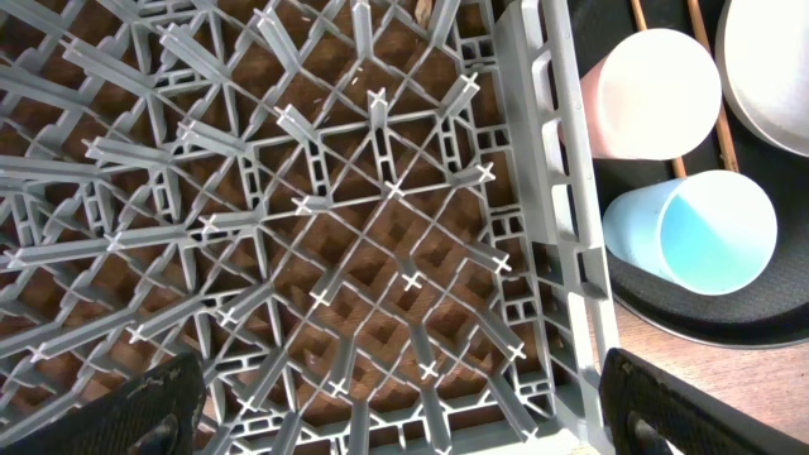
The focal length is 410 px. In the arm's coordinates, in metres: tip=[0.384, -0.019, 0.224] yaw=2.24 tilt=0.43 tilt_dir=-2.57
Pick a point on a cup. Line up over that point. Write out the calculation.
Cup: at (692, 225)
Where the gripper would land: (391, 264)
Error right in the image ≈ 0.218 m
Error up in the image ≈ 0.033 m
Image right, in the arm's axes = (cos(yaw), sin(yaw)) = (cos(2.24), sin(2.24)) = (-0.620, 0.784)
Image up, in the arm's axes = (-sin(yaw), cos(yaw)) = (-0.784, -0.620)
Move = error right × image right + error up × image up = 0.218 × (-0.620, 0.784) + 0.033 × (-0.784, -0.620) = (-0.161, 0.150) m
Goal = tip + move = (0.384, -0.019) + (-0.161, 0.150) = (0.223, 0.131) m
Distance to move = √((-0.161)² + 0.150²) = 0.220 m
Lined up before moving (within 0.02 m)? 0.220 ≥ 0.02, so no
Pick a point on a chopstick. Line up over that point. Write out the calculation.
Chopstick: at (641, 19)
Where the gripper would land: (391, 264)
Error right in the image ≈ 0.196 m
Error up in the image ≈ 0.195 m
Image right, in the arm's axes = (cos(yaw), sin(yaw)) = (cos(2.24), sin(2.24)) = (-0.620, 0.784)
Image up, in the arm's axes = (-sin(yaw), cos(yaw)) = (-0.784, -0.620)
Move = error right × image right + error up × image up = 0.196 × (-0.620, 0.784) + 0.195 × (-0.784, -0.620) = (-0.274, 0.033) m
Goal = tip + move = (0.384, -0.019) + (-0.274, 0.033) = (0.110, 0.014) m
Distance to move = √((-0.274)² + 0.033²) = 0.276 m
Lined up before moving (within 0.02 m)? 0.276 ≥ 0.02, so no
